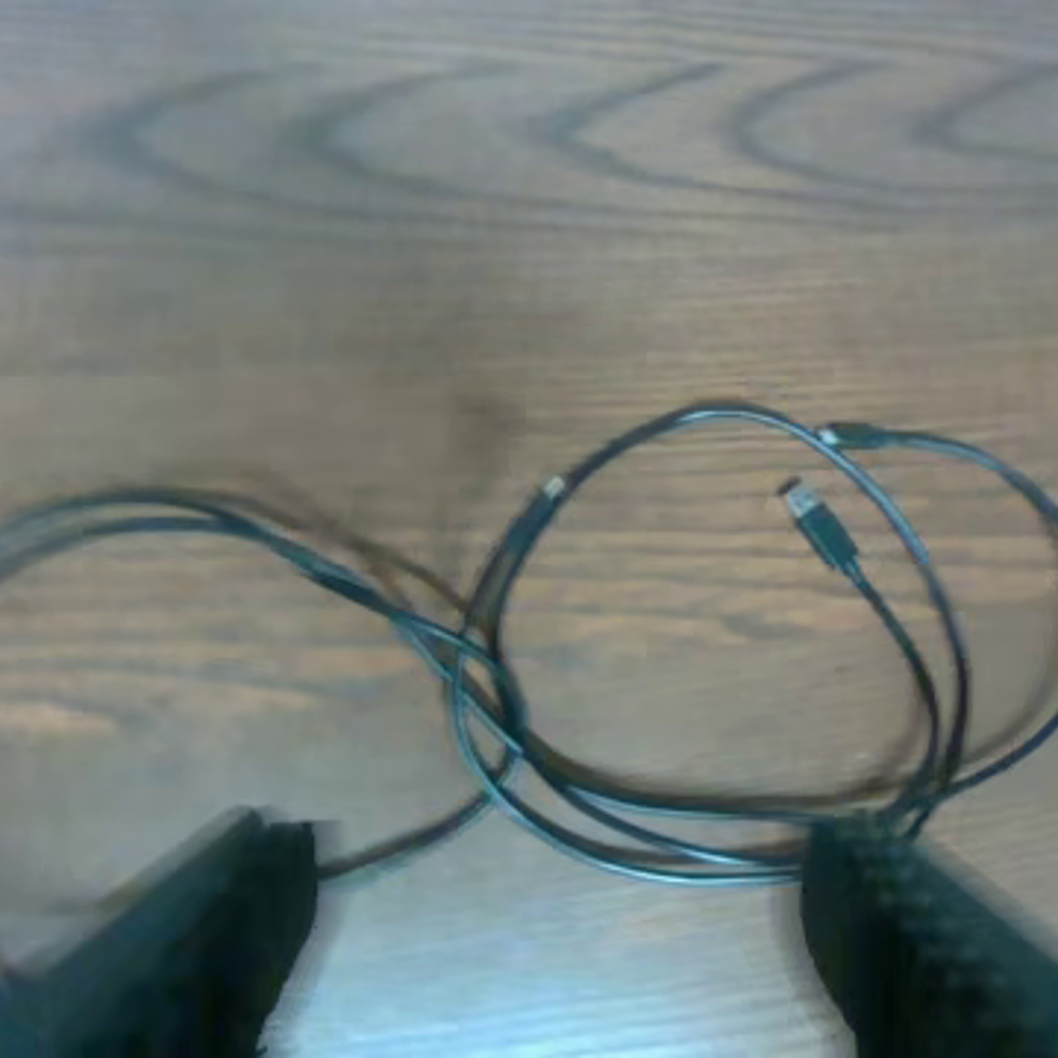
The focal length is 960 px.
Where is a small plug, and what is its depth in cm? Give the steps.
Pixel: (830, 542)
Endpoints: (786, 482), (850, 566)
Size in the image = sqrt((850 - 786)^2 + (566 - 482)^2) = 106 px
True size ≈ 4.6 cm
Distance = focal length * true size / size in the image = 960 * 4.6 / 106 = 41.7 cm
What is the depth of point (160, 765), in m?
0.35
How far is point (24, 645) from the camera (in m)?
0.35
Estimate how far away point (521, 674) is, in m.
0.38
